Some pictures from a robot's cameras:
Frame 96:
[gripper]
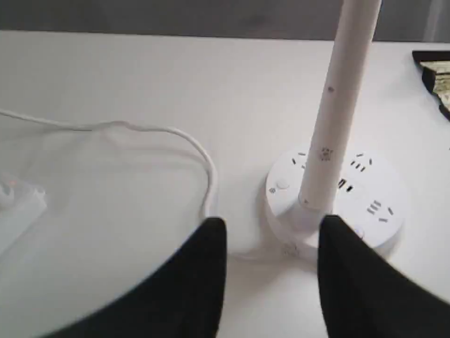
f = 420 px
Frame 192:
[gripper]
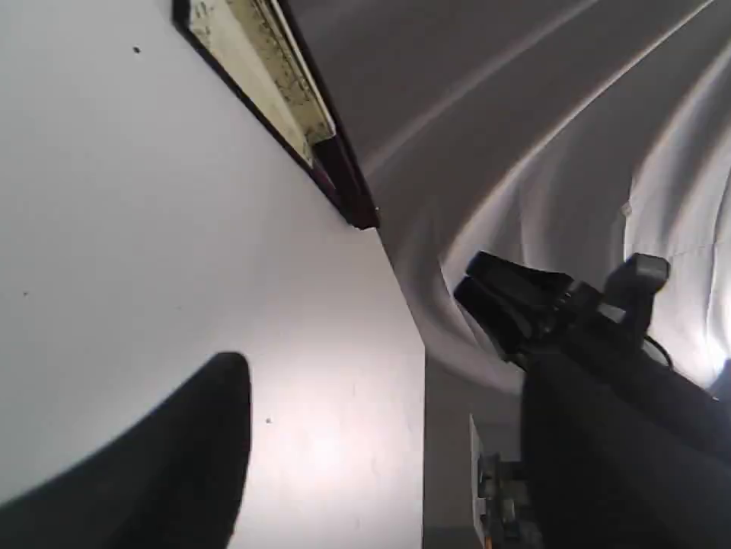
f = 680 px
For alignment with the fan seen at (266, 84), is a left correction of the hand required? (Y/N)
Y.

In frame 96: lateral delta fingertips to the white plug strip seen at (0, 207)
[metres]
Probably 0.255 m left.

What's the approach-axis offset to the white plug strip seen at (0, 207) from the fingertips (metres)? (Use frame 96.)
Looks like 0.261 m.

